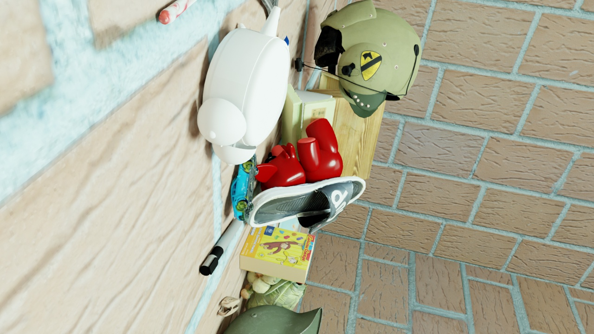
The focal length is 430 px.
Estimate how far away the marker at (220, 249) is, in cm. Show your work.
Edges: (239, 220), (202, 275)
True size across the view ≈ 9.6 cm
Apparent size = √((239 − 202)² + (275 − 220)²) = 66 px
Depth = focal length × true size / apparent size = 430 × 9.6 / 66 = 62.5 cm
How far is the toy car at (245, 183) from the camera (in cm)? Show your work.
Edges: (254, 154), (243, 221)
True size across the view ≈ 10.1 cm
Apparent size = √((254 − 243)² + (221 − 154)²) = 68 px
Depth = focal length × true size / apparent size = 430 × 10.1 / 68 = 63.9 cm
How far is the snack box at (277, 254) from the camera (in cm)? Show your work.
Edges: (244, 244), (311, 259)
True size across the view ≈ 13.4 cm
Apparent size = √((311 − 244)² + (259 − 244)²) = 69 px
Depth = focal length × true size / apparent size = 430 × 13.4 / 69 = 83.5 cm
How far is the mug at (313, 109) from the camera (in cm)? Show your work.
Edges: (295, 90), (331, 123)
True size across the view ≈ 11.9 cm
Apparent size = √((331 − 295)² + (123 − 90)²) = 49 px
Depth = focal length × true size / apparent size = 430 × 11.9 / 49 = 104.4 cm
